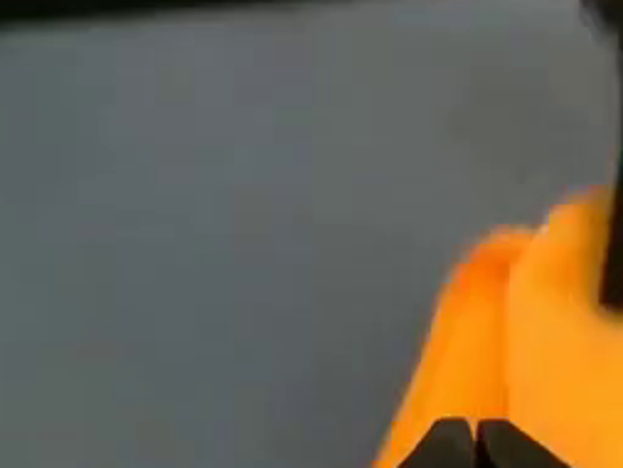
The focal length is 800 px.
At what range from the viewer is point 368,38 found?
0.367 m

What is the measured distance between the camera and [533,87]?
1.130ft

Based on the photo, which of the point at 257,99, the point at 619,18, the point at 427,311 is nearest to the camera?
the point at 619,18

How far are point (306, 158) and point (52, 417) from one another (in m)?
0.134

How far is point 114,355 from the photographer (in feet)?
0.763

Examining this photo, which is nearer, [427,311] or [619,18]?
[619,18]

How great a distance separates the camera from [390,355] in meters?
0.235

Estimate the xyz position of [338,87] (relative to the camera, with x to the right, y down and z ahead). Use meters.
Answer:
(0.012, -0.060, 0.338)

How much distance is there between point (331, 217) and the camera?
0.279 m

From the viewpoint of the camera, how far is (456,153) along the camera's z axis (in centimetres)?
30.7

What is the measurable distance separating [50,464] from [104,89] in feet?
0.554

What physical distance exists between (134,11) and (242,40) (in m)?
0.052

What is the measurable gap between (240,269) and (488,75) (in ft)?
0.513

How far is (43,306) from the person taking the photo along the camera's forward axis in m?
0.245

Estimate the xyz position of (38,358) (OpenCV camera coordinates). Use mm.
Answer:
(-76, 36, 231)

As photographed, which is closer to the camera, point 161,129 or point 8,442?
point 8,442

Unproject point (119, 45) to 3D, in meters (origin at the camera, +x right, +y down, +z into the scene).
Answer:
(-0.079, -0.078, 0.354)

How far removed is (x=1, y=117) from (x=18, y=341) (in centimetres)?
11.3

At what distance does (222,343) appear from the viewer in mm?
237

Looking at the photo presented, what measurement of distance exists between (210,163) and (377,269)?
0.077 metres

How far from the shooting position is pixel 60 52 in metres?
0.348

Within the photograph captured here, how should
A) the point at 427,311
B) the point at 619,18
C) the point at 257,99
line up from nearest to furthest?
the point at 619,18, the point at 427,311, the point at 257,99

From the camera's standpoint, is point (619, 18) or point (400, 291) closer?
point (619, 18)
